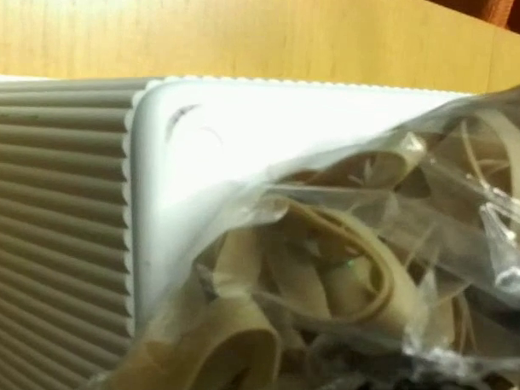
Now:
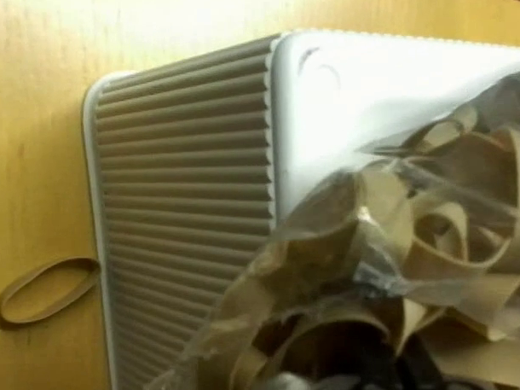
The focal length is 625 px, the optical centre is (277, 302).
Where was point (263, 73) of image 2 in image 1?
[122, 135]
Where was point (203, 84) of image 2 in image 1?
[53, 128]
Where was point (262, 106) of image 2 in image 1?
[119, 176]
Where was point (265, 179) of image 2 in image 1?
[123, 268]
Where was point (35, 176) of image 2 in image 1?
out of view
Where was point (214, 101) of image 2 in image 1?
[65, 152]
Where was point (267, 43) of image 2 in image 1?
[129, 93]
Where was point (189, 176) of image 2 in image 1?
[38, 237]
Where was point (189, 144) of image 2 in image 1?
[38, 198]
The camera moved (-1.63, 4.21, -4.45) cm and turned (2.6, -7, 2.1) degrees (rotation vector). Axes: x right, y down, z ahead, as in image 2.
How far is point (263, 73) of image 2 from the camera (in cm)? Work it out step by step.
In image 1: (122, 135)
Lens distortion: small
Without the rotation = (122, 135) rotated by (-2.6, 7, -2.1) degrees = (197, 173)
Disparity in y = 173 − 73 = 100 px
Pixels from centre = 173 − 302 = -129 px
Depth = (focal length × move down − pixels from centre × move ahead) ÷ disparity = (625 × 4.21 − (-129) × (-4.45)) ÷ 100 = (2631.25 − 574.05) ÷ 100 = 2057.2 ÷ 100 = 20.6 cm
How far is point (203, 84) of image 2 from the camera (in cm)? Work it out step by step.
In image 1: (53, 128)
Lens distortion: small
Without the rotation = (53, 128) rotated by (-2.6, 7, -2.1) degrees = (133, 170)
Disparity in y = 170 − 84 = 86 px
Pixels from centre = 170 − 302 = -132 px
Depth = (focal length × move down − pixels from centre × move ahead) ÷ disparity = (625 × 4.21 − (-132) × (-4.45)) ÷ 86 = (2631.25 − 587.4) ÷ 86 = 2043.85 ÷ 86 = 23.8 cm
